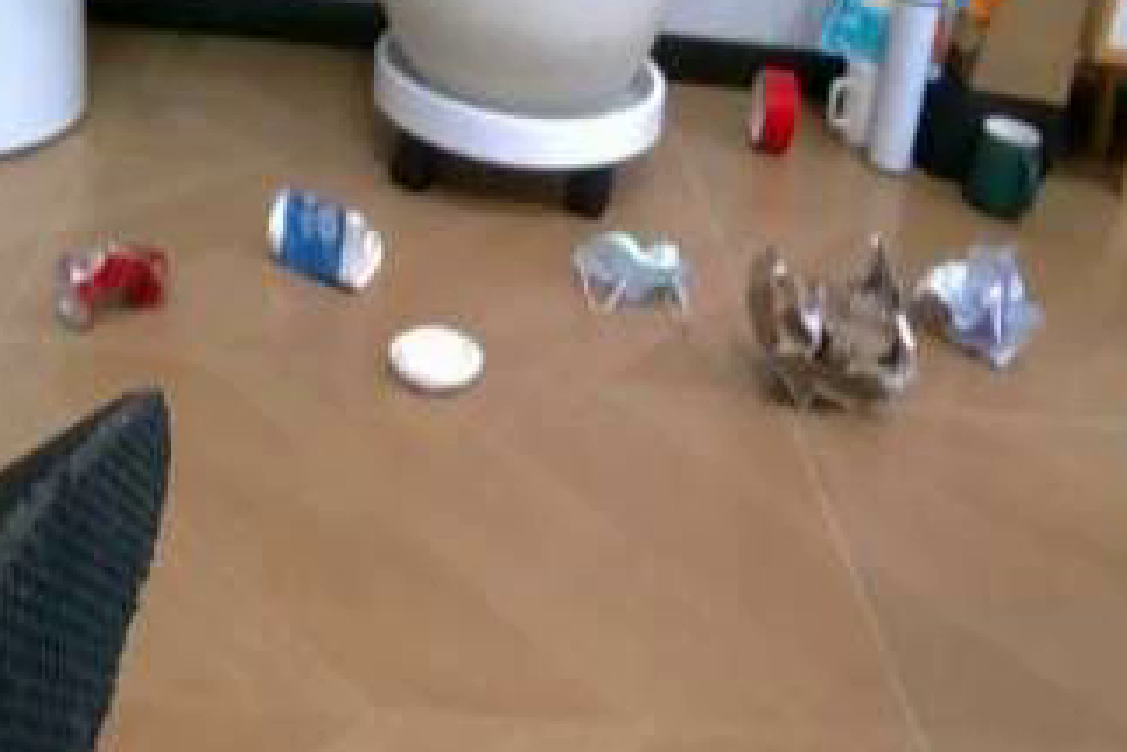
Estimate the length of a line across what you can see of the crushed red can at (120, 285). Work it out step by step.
True span ~ 10.4 cm
Edge pixels: (61, 285), (166, 285)
Apparent span = 166 - 61 = 105 px
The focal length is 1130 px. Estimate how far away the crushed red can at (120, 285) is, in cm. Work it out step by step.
Depth = focal length * true span / apparent span = 1130 * 10.4 / 105 = 111.9 cm
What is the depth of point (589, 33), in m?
1.377
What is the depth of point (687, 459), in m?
1.103
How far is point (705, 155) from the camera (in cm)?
170.9
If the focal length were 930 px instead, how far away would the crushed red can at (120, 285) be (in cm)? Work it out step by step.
Depth = focal length * true span / apparent span = 930 * 10.4 / 105 = 92.1 cm
